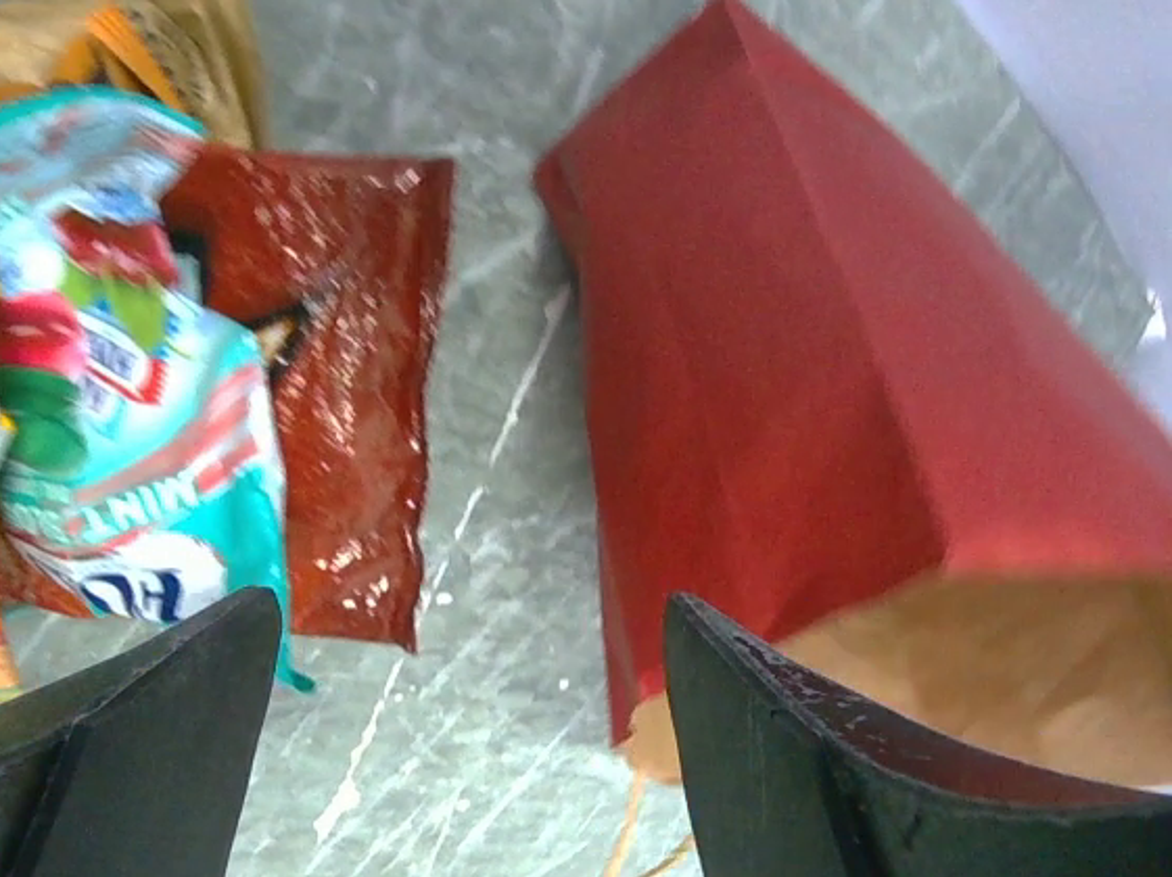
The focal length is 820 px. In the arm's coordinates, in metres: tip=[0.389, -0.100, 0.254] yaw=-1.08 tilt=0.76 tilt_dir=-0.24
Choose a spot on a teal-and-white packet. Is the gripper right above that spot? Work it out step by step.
Teal-and-white packet: pixel (130, 447)
Spot straight below the gripper: (279, 445)
Error right in the image ~ -0.048 m
Error up in the image ~ 0.013 m
Image right, in the arm's axes = (cos(yaw), sin(yaw)) = (cos(-1.08), sin(-1.08)) = (0.471, -0.882)
Image up, in the arm's axes = (-sin(yaw), cos(yaw)) = (0.882, 0.471)
Move = error right * image right + error up * image up = -0.048 * (0.471, -0.882) + 0.013 * (0.882, 0.471) = (-0.011, 0.048) m
Target = tip + move = (0.389, -0.100) + (-0.011, 0.048) = (0.378, -0.052) m
Distance to move = sqrt((-0.011)**2 + 0.048**2) = 0.049 m
Lined up (within 0.02 m)? 0.049 >= 0.02, so no
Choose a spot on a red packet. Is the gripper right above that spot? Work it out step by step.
Red packet: pixel (326, 376)
Spot straight below the gripper: (279, 445)
Error right in the image ~ 0.015 m
Error up in the image ~ 0.022 m
Image right, in the arm's axes = (cos(yaw), sin(yaw)) = (cos(-1.08), sin(-1.08)) = (0.471, -0.882)
Image up, in the arm's axes = (-sin(yaw), cos(yaw)) = (0.882, 0.471)
Move = error right * image right + error up * image up = 0.015 * (0.471, -0.882) + 0.022 * (0.882, 0.471) = (0.026, -0.003) m
Target = tip + move = (0.389, -0.100) + (0.026, -0.003) = (0.415, -0.103) m
Distance to move = sqrt(0.026**2 + (-0.003)**2) = 0.026 m
Lined up (within 0.02 m)? 0.026 >= 0.02, so no
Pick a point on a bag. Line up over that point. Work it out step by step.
Bag: pixel (817, 376)
Spot straight below the gripper: (279, 445)
Error right in the image ~ 0.129 m
Error up in the image ~ 0.025 m
Image right, in the arm's axes = (cos(yaw), sin(yaw)) = (cos(-1.08), sin(-1.08)) = (0.471, -0.882)
Image up, in the arm's axes = (-sin(yaw), cos(yaw)) = (0.882, 0.471)
Move = error right * image right + error up * image up = 0.129 * (0.471, -0.882) + 0.025 * (0.882, 0.471) = (0.083, -0.102) m
Target = tip + move = (0.389, -0.100) + (0.083, -0.102) = (0.472, -0.202) m
Distance to move = sqrt(0.083**2 + (-0.102)**2) = 0.132 m
Lined up before moving (within 0.02 m)? 0.132 >= 0.02, so no
